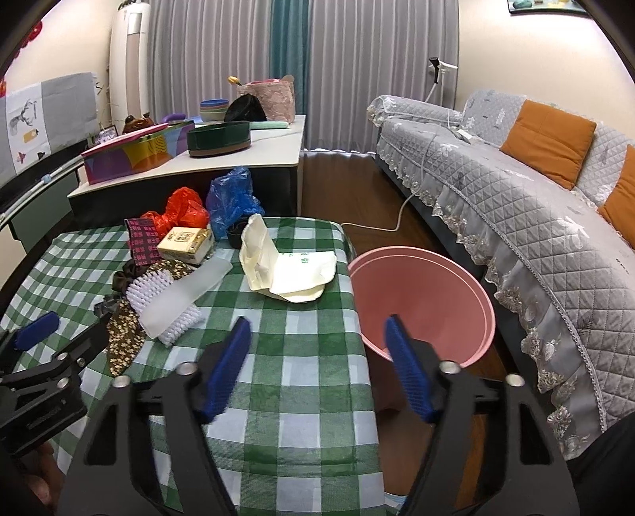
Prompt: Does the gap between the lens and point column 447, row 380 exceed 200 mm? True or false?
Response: false

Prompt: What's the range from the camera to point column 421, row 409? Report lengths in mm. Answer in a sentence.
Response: In camera coordinates, point column 421, row 409 has a depth of 63 mm.

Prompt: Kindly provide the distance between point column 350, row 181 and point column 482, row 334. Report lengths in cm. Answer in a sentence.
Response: Taking depth into account, point column 350, row 181 and point column 482, row 334 are 133.7 cm apart.

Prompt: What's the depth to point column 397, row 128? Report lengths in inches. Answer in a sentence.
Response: The distance between the lens and point column 397, row 128 is 47.1 in.

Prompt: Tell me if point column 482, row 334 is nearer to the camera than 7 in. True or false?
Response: false

